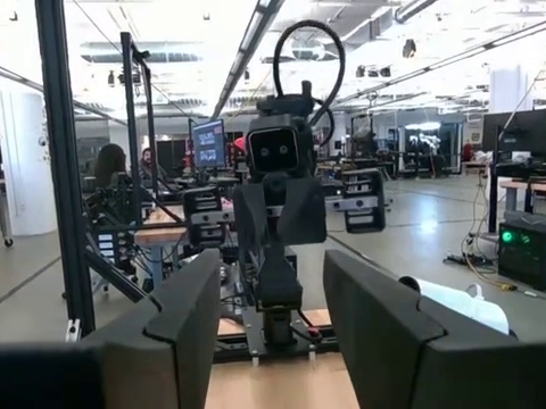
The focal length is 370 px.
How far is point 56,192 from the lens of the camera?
594 mm

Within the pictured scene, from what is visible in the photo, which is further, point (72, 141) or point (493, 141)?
point (493, 141)

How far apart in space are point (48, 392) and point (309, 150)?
1.155 feet

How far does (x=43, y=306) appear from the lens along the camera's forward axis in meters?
2.880

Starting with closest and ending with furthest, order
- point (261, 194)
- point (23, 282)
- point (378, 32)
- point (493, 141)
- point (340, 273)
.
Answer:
point (340, 273) → point (261, 194) → point (23, 282) → point (493, 141) → point (378, 32)

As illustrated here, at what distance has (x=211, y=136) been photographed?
318.6 cm

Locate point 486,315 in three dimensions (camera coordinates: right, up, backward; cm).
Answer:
(32.2, -16.8, -59.0)

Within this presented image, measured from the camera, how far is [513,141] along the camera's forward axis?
12.090 ft

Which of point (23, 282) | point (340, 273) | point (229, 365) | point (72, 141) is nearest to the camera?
point (340, 273)

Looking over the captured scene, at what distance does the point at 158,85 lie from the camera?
504.7 centimetres

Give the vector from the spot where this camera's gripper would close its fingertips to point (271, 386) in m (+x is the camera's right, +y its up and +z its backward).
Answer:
(-0.005, -0.281, -0.500)

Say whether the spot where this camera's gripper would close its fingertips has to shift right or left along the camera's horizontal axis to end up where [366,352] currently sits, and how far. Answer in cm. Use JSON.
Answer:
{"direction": "right", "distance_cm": 1.9}

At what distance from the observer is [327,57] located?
539.8cm

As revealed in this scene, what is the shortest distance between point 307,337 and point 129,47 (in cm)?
174.8

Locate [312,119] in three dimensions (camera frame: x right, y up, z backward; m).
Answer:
(0.039, 0.085, -0.376)

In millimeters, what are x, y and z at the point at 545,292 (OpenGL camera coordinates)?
(2087, -678, -3028)

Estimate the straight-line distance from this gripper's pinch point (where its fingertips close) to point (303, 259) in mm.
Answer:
3907

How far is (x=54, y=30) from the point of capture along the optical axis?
0.565m

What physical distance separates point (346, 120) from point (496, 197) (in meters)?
2.624

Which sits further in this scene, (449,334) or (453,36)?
(453,36)

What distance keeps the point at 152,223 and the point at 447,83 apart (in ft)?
16.717

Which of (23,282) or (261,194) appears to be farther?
(23,282)

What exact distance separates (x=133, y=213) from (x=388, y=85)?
187.04 inches

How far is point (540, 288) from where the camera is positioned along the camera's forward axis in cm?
309.2

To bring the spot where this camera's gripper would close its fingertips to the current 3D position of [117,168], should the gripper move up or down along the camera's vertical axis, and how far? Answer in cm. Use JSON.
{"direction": "up", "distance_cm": 25.7}

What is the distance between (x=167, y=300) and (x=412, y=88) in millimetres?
6169

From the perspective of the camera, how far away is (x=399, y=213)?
18.677 feet
